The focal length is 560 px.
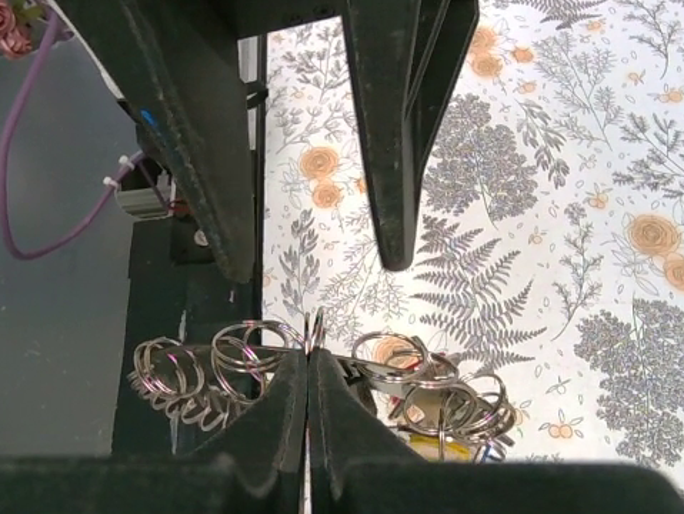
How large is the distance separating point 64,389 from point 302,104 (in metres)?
0.365

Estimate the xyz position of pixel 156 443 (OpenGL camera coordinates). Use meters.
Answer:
(-0.151, -0.152, -0.441)

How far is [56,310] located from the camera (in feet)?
1.699

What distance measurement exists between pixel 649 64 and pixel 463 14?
1.655ft

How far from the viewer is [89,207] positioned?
574 millimetres

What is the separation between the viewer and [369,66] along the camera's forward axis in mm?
116

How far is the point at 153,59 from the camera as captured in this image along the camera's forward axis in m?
0.124

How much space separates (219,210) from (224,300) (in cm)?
37.2

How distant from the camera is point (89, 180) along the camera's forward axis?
592 millimetres

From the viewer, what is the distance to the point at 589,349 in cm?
44.0

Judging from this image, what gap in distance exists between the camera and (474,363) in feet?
1.458

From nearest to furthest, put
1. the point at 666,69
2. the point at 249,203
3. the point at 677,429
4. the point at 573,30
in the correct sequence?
the point at 249,203 < the point at 677,429 < the point at 666,69 < the point at 573,30

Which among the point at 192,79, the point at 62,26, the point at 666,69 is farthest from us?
the point at 62,26

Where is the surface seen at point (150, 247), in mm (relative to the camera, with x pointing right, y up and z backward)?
(-186, 9, -539)

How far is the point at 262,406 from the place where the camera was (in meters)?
0.099

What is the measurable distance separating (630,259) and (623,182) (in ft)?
0.255

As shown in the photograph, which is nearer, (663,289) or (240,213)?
(240,213)

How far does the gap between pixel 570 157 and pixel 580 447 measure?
0.262m

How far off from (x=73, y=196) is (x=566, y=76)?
0.520 m

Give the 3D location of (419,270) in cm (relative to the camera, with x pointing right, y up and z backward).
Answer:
(6.6, -1.2, -49.1)

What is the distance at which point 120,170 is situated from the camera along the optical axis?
587 mm

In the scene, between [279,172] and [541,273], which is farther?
[279,172]

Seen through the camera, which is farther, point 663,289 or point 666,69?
point 666,69
